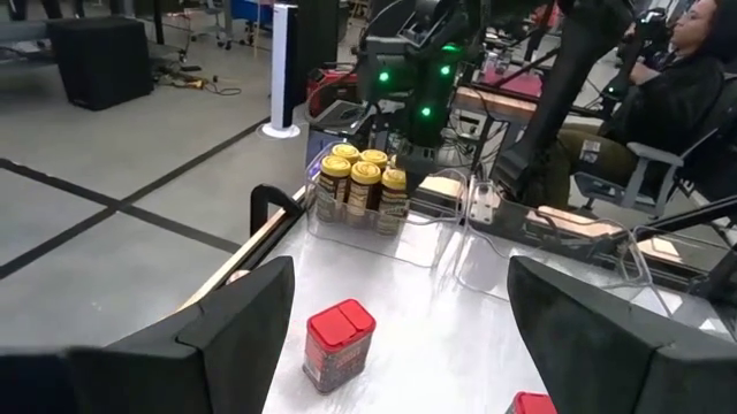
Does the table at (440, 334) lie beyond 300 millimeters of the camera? yes
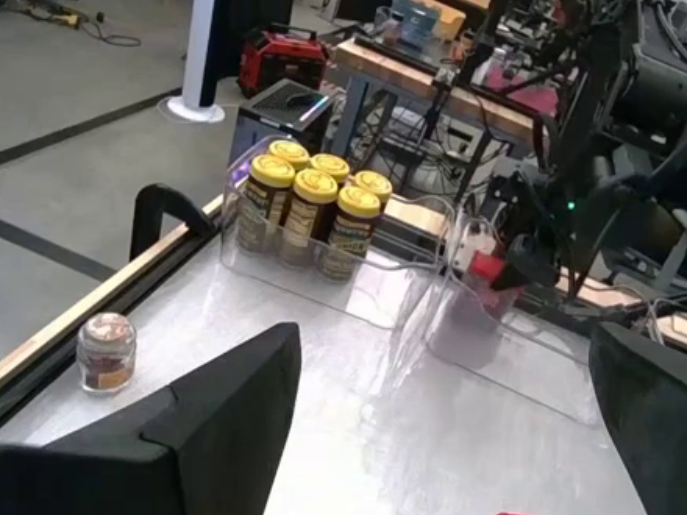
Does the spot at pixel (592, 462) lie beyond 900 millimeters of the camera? no
